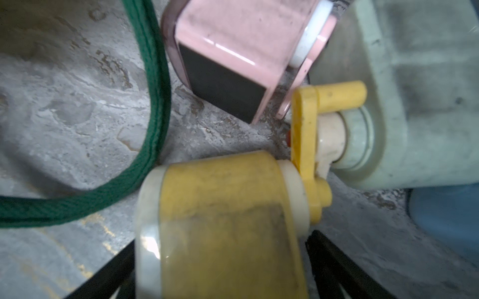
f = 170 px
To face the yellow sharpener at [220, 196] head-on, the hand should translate 0.6 cm to the left and 4.2 cm up.
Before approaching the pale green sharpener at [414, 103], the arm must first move 7.1 cm to the right and 7.3 cm up.
